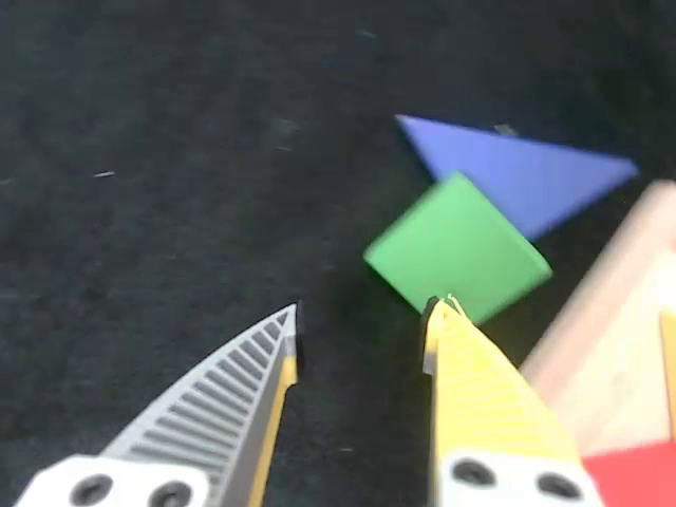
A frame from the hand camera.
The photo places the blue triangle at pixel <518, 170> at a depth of 130 mm.
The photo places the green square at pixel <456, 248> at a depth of 133 mm.
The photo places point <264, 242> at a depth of 142 mm.
